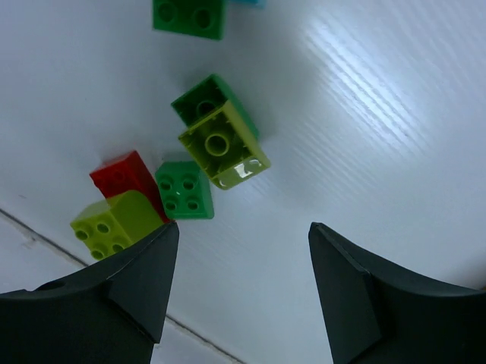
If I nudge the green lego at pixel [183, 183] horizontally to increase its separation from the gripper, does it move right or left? left
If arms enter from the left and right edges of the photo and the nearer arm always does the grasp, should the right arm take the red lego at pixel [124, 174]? no
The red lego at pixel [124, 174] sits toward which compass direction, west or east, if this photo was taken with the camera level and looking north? west
